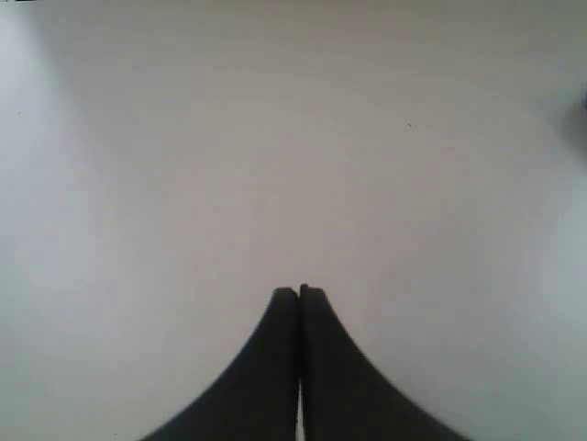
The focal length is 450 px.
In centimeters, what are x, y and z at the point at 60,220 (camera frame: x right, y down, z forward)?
(-15.6, 1.3, 30.7)

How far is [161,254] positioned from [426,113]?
26.6 centimetres

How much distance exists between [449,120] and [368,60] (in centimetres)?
13.7

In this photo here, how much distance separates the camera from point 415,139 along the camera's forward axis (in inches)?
15.10

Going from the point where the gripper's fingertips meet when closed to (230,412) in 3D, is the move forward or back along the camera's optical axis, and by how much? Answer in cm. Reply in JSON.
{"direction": "back", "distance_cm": 5.4}

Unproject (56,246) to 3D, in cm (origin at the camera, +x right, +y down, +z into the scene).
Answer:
(-14.9, 2.9, 28.9)

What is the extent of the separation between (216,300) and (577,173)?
0.933 feet

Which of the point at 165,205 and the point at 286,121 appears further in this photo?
the point at 286,121

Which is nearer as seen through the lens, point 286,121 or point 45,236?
point 45,236

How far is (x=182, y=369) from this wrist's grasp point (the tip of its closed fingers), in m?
0.136

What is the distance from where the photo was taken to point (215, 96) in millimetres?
436

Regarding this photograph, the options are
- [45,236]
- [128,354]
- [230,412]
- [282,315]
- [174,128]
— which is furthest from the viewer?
[174,128]

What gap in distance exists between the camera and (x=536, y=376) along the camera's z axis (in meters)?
0.227

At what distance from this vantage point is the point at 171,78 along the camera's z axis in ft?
1.514

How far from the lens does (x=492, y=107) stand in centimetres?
41.8

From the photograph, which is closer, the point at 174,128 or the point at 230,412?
the point at 230,412

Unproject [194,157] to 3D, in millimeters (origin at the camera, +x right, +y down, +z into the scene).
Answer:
(-78, -34, 363)

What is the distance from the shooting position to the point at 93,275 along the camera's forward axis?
0.273 meters

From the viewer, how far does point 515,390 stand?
0.727 ft

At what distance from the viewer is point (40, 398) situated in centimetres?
21.6

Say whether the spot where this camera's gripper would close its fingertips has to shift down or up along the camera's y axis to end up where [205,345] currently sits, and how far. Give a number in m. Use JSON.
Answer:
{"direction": "down", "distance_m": 0.045}

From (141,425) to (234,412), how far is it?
0.568 feet

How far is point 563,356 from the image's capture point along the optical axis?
236mm

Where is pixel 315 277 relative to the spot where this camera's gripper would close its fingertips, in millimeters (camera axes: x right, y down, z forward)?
(12, 15, 152)

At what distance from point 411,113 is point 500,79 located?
115mm

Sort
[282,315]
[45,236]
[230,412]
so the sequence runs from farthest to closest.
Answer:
[45,236] > [282,315] > [230,412]

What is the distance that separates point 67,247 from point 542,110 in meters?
0.404
